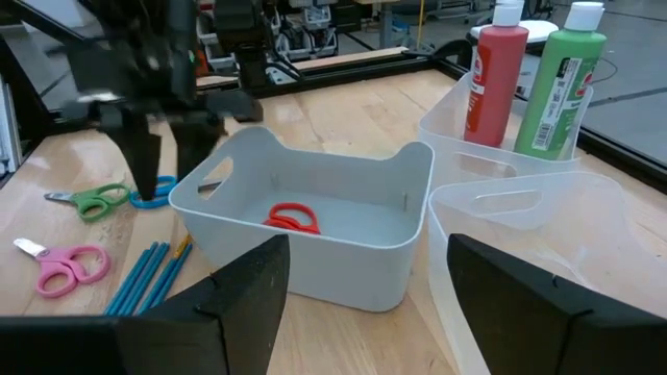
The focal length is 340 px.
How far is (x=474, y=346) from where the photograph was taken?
229 mm

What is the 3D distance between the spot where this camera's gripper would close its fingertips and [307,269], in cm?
14.1

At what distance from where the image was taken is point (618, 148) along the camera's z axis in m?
0.388

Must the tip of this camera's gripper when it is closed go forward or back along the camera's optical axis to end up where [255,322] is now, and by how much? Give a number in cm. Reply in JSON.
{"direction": "back", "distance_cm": 3.3}

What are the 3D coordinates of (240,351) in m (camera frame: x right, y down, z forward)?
(-0.019, 0.032, 0.067)

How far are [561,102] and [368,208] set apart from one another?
8.98 inches

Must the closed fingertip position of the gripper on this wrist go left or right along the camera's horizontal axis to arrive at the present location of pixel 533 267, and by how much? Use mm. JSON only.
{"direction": "right", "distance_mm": 37}

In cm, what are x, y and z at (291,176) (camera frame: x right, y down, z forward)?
(-4.8, -1.5, 37.6)

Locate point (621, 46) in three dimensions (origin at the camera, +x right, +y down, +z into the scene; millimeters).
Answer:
(2784, -1393, 3266)

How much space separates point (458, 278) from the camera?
0.324 ft

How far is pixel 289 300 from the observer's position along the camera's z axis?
0.271 metres

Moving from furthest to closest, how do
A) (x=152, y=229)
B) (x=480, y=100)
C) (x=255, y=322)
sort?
(x=480, y=100) → (x=152, y=229) → (x=255, y=322)

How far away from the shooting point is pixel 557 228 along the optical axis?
12.39 inches

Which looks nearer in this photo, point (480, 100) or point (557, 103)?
point (557, 103)

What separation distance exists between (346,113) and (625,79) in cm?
320.0

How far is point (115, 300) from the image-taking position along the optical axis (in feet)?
0.910

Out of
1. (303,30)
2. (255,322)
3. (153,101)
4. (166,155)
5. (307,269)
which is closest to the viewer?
(255,322)

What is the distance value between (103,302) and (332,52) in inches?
82.51

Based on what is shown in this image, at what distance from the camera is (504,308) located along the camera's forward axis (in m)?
0.077

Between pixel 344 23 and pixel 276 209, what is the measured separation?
343.3 cm

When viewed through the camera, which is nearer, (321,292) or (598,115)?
(321,292)

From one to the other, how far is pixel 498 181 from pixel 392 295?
11.4cm

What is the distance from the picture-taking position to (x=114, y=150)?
494 millimetres

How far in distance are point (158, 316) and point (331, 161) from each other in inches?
11.71

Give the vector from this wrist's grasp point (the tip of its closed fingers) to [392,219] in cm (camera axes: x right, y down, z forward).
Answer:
(4.7, 1.1, 22.9)

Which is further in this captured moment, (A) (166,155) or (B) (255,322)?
(A) (166,155)

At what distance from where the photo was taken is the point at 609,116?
7.263 ft
